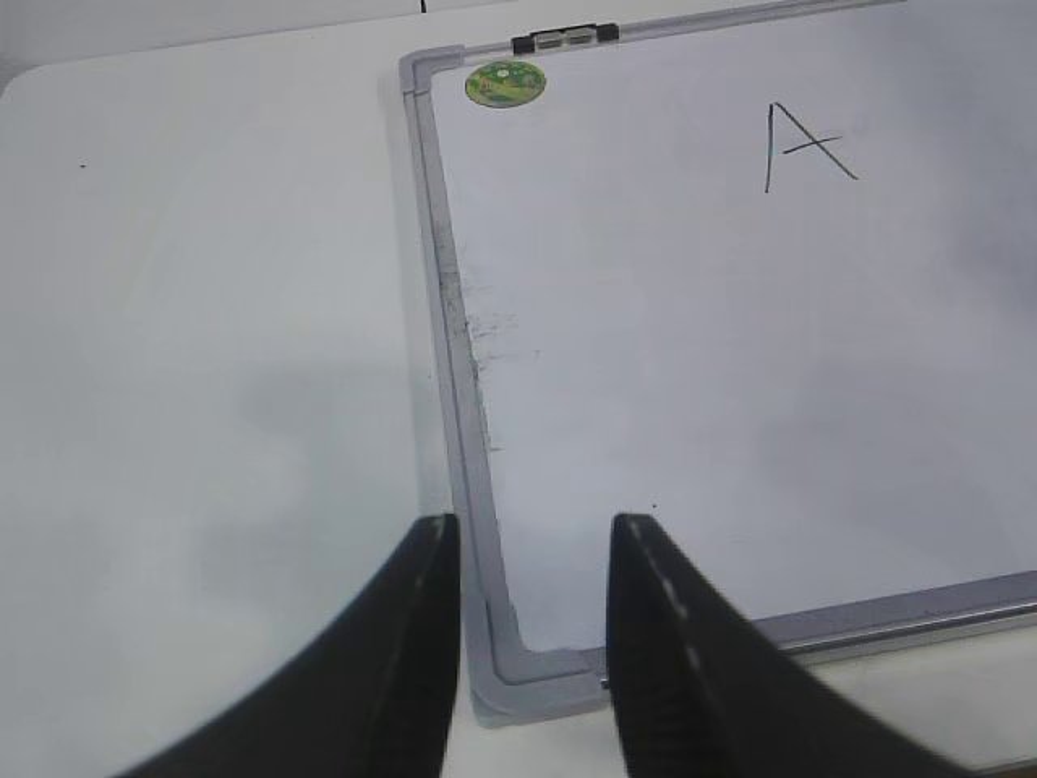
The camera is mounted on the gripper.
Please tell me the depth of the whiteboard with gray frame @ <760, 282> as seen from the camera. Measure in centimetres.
Roughly 41.0 cm

